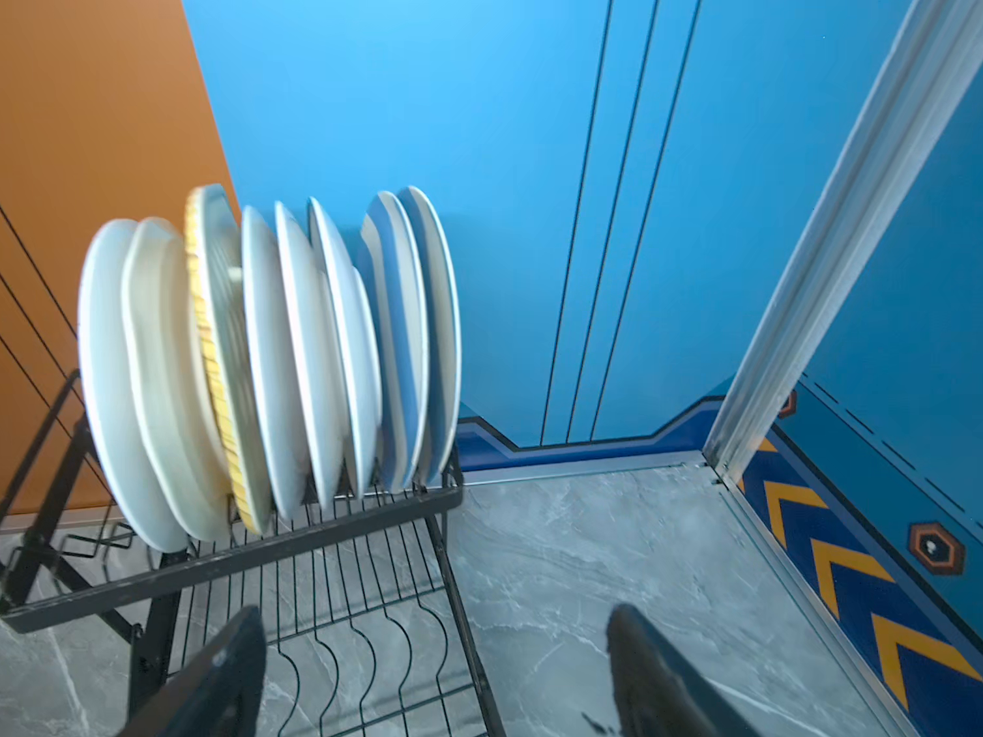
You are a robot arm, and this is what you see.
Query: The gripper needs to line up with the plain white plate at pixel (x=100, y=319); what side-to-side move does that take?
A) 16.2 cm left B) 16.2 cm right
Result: A
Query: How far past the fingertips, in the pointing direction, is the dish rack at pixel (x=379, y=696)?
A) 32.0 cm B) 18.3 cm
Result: B
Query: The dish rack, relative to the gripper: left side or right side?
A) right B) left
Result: B
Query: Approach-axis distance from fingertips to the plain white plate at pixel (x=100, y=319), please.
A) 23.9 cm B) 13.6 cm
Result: B
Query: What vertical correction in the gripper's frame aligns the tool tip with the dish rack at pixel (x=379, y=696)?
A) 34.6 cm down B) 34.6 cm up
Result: A
